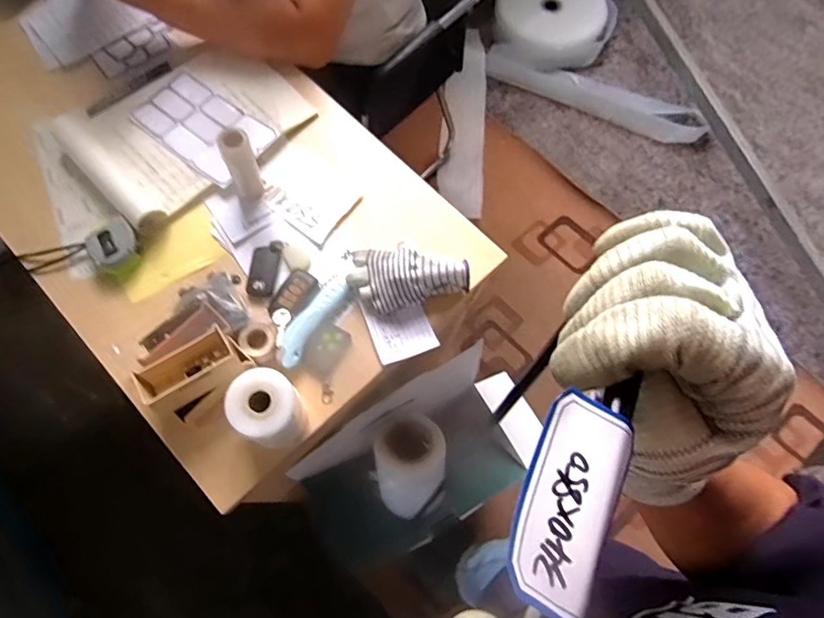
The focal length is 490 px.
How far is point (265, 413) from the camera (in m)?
0.527
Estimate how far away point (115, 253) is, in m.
0.652
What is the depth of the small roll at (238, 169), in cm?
65.9
